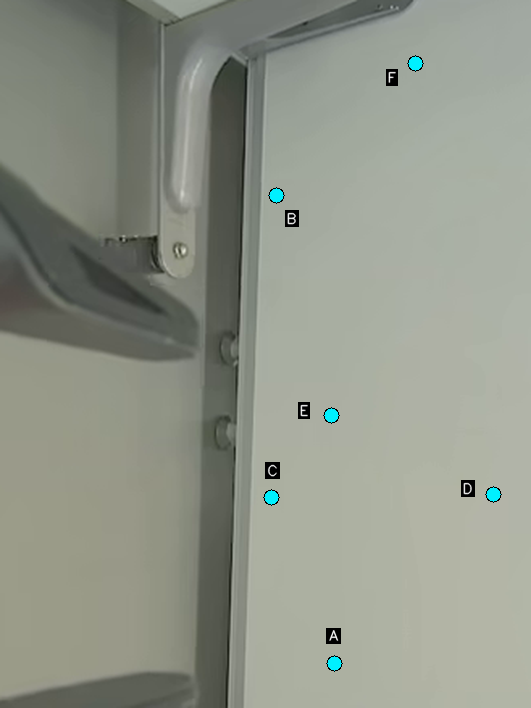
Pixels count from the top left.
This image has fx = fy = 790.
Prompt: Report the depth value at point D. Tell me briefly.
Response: Roughly 0.717 meters from the viewpoint.

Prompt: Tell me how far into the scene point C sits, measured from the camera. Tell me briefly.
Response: Estimated at 0.834 meters.

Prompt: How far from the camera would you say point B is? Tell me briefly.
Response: Depth: 0.868 meters.

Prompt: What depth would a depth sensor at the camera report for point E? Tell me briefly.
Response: Approximately 0.808 meters.

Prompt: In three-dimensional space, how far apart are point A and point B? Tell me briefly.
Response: 0.489 meters

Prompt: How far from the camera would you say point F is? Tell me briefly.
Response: The depth is 0.801 meters.

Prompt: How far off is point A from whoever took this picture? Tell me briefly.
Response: Close to 0.775 meters.

